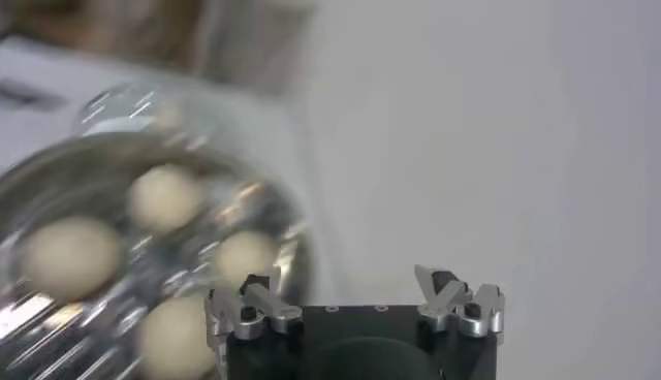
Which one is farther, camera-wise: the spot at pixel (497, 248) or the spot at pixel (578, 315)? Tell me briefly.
It would be the spot at pixel (497, 248).
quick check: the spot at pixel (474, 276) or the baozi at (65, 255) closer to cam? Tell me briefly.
The baozi at (65, 255), it seems.
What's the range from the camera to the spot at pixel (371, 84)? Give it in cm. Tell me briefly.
Somewhere near 64.1 cm.
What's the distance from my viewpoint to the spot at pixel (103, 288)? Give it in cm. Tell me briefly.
Around 33.3 cm.
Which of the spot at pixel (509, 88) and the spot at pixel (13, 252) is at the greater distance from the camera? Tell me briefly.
The spot at pixel (509, 88) is deeper.
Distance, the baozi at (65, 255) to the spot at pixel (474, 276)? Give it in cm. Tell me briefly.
Around 42.8 cm.
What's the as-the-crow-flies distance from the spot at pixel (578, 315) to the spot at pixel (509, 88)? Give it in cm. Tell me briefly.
About 25.6 cm, straight-line.
